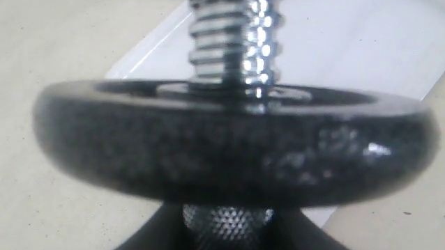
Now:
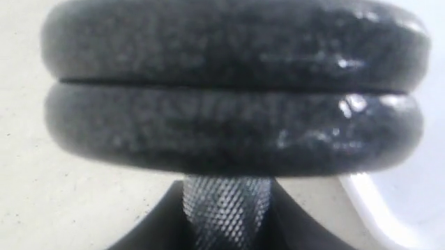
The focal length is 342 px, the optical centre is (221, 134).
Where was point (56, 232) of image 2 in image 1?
out of view
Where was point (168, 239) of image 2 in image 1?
on the gripper
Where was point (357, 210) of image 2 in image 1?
hidden
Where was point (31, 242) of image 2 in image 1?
out of view
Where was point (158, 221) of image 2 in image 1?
on the gripper
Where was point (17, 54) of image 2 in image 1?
out of view
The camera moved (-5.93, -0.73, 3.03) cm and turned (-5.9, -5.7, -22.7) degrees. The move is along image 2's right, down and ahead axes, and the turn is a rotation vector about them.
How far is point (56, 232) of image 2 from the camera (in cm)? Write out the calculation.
In image 1: out of view, so can't triangulate
Depth ≈ 21.9 cm
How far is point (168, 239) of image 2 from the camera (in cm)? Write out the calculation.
In image 1: it moves with the camera, so can't triangulate
Depth ≈ 8.4 cm
